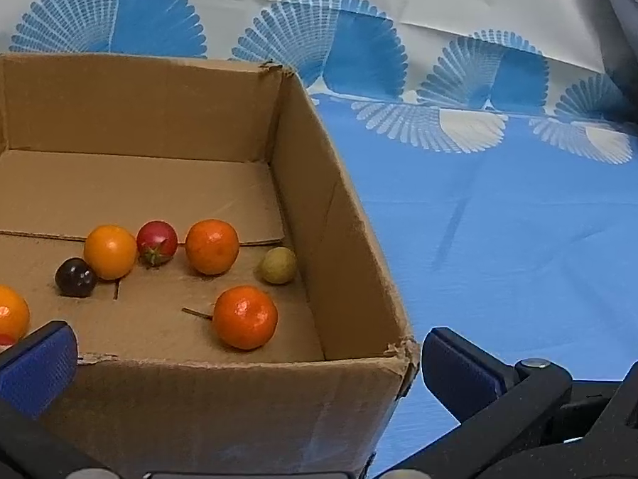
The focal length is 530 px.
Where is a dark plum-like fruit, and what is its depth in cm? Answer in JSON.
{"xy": [74, 276], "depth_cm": 33.6}
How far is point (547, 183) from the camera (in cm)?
60.7
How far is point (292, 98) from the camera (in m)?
0.446
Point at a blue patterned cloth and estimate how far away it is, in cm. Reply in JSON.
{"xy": [540, 239], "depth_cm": 50.1}
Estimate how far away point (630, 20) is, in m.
0.713
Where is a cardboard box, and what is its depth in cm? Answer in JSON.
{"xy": [106, 389], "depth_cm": 18.7}
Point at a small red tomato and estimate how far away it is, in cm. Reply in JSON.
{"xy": [156, 241], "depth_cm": 37.3}
